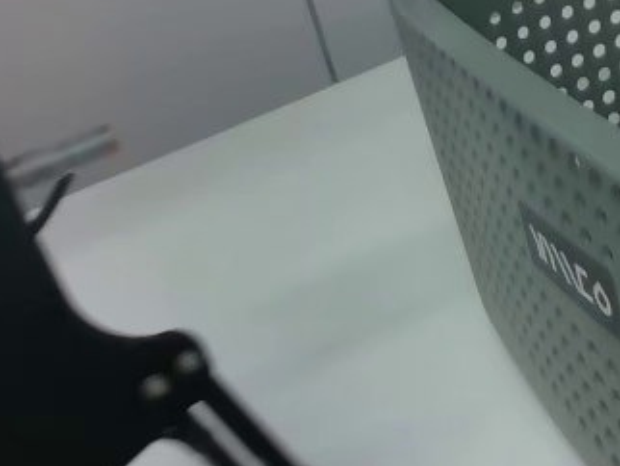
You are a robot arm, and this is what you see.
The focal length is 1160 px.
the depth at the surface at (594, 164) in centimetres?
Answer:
23.2
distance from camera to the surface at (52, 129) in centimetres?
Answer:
79.8
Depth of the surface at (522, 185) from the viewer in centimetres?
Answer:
30.8
